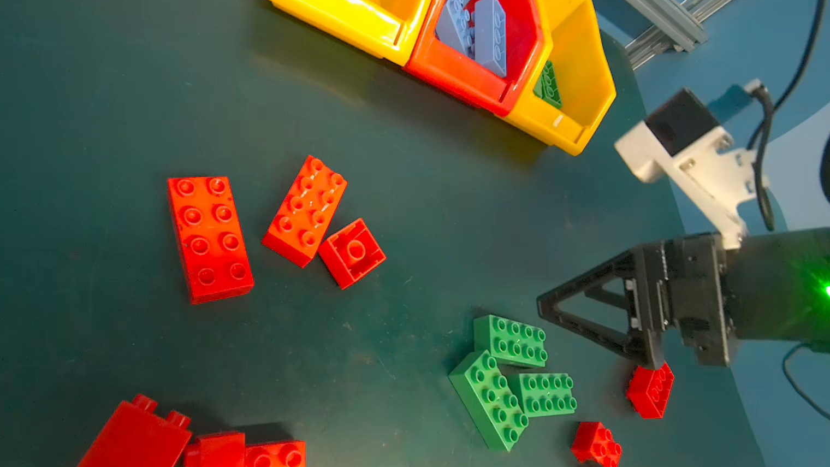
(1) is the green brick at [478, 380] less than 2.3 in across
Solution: yes
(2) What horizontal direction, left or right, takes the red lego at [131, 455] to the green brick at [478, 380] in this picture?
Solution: right
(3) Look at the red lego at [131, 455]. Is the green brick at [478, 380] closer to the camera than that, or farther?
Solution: farther
